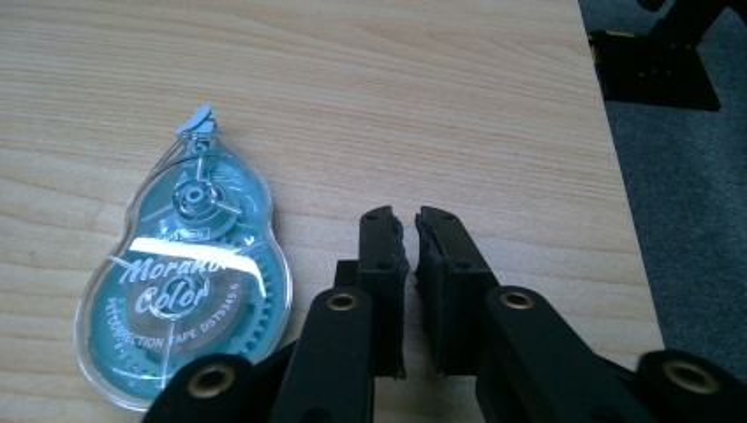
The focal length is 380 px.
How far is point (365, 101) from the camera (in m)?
0.15
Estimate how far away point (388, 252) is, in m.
0.08
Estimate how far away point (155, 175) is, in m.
0.12
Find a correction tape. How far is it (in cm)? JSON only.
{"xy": [189, 291], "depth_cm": 9.4}
